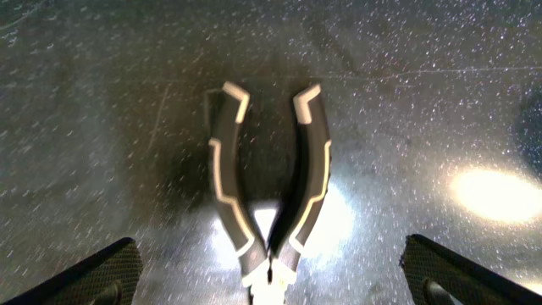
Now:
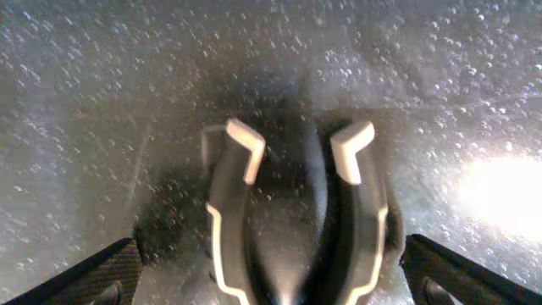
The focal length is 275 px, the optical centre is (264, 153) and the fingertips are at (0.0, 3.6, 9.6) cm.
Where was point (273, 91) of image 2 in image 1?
[254, 65]
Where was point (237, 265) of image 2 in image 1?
[232, 181]
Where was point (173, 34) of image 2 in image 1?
[185, 24]
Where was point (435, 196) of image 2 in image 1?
[366, 140]
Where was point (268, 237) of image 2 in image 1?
[252, 170]
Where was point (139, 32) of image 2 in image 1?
[161, 22]
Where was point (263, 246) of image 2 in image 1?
[248, 176]
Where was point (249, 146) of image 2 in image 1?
[239, 98]
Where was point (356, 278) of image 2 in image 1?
[312, 189]
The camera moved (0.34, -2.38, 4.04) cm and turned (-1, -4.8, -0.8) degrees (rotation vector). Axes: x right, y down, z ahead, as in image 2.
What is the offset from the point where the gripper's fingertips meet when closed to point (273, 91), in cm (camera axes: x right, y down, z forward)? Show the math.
Match in image 1: (254, 65)
Lens distortion: small
Without the rotation = (254, 65) rotated by (1, 4.8, 0.8) degrees = (278, 60)
Shift in y = 60 - 91 = -31 px
Pixels from centre = 60 - 153 = -93 px
Depth = (focal length * move down - pixels from centre * move ahead) / shift = (275 * (-2.38) - (-93) * 4.04) / (-31) = (-654.5 - (-375.72)) / (-31) = -278.78 / (-31) = 9.0 cm
Right of the camera = (x - centre x) * depth / focal length = (273 - 264) * 9.0 / 275 = 0.3 cm
Down from the camera = (y - centre y) * depth / focal length = (91 - 153) * 9.0 / 275 = -2.0 cm
From the fingertips = (right, down, depth) - fingertips = (0.3, -2.0, 9.0) - (0.0, 3.6, 9.6) = (0.3, -5.6, -0.6) cm
Between the fingers? no
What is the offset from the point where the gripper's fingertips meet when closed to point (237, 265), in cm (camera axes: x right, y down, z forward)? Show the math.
Match in image 1: (232, 181)
Lens distortion: small
Without the rotation = (232, 181) rotated by (1, 4.8, 0.8) degrees = (255, 176)
Shift in y = 176 - 265 = -89 px
Pixels from centre = 176 - 153 = 23 px
Depth = (focal length * move down - pixels from centre * move ahead) / shift = (275 * (-2.38) - 23 * 4.04) / (-89) = (-654.5 - 92.92) / (-89) = -747.42 / (-89) = 8.4 cm
Right of the camera = (x - centre x) * depth / focal length = (237 - 264) * 8.4 / 275 = -0.8 cm
Down from the camera = (y - centre y) * depth / focal length = (265 - 153) * 8.4 / 275 = 3.4 cm
From the fingertips = (right, down, depth) - fingertips = (-0.8, 3.4, 8.4) - (0.0, 3.6, 9.6) = (-0.8, -0.2, -1.2) cm
Between the fingers? yes
